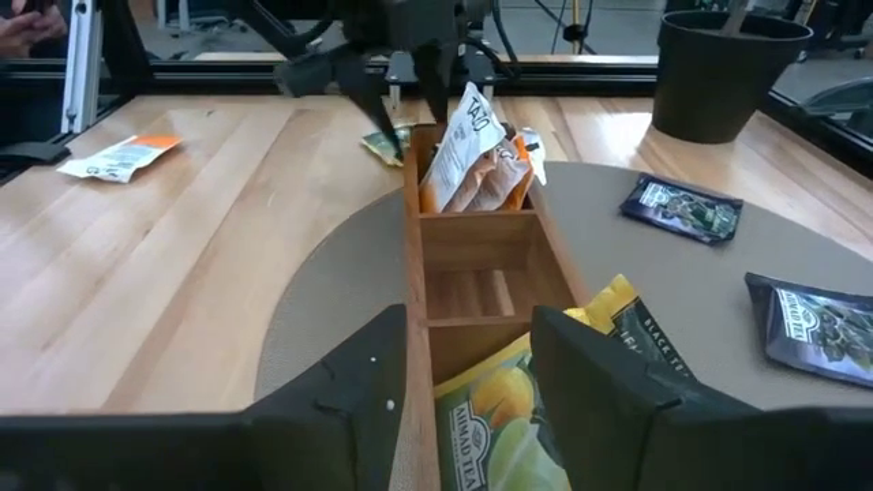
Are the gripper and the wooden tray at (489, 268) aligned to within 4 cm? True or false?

False.

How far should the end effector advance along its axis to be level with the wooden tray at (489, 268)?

Approximately 5.7 in.

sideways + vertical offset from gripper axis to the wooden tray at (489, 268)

0.9 in right, 1.9 in down.

